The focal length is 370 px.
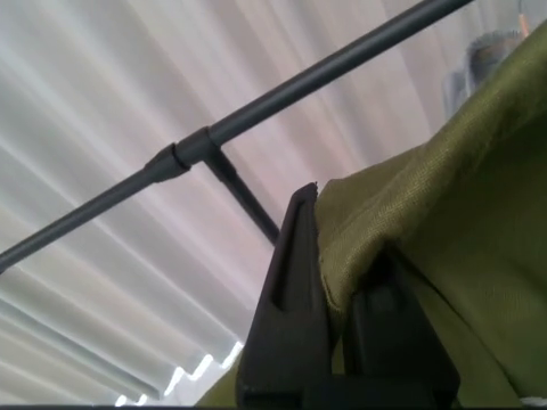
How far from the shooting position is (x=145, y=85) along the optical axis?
852mm

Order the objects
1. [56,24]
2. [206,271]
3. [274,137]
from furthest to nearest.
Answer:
[206,271]
[274,137]
[56,24]

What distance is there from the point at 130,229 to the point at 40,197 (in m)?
0.248

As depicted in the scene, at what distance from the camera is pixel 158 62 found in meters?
0.825

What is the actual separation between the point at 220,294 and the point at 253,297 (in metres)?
0.124

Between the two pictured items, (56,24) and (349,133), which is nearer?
(56,24)

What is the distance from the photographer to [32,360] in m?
1.431

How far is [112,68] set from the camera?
2.711ft

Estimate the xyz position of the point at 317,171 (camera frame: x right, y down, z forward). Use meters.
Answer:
(0.130, -0.099, 1.085)

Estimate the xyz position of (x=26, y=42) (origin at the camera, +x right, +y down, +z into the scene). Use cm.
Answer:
(-51.4, -33.9, 78.9)

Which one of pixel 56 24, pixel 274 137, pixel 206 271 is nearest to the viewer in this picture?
pixel 56 24

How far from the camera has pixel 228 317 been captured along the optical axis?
1428mm

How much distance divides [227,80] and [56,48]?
14.19 inches

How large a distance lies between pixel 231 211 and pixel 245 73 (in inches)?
16.99

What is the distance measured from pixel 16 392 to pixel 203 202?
1205 mm

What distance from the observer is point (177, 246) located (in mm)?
1204

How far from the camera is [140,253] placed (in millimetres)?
1197

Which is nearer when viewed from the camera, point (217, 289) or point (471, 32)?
point (471, 32)

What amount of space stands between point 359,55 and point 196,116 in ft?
1.936

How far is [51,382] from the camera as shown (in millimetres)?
1521

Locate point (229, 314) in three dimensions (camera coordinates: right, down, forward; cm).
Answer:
(-16.7, 42.2, 142.3)

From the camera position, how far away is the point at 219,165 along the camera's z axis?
44.0 cm

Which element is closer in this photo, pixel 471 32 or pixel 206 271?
pixel 471 32
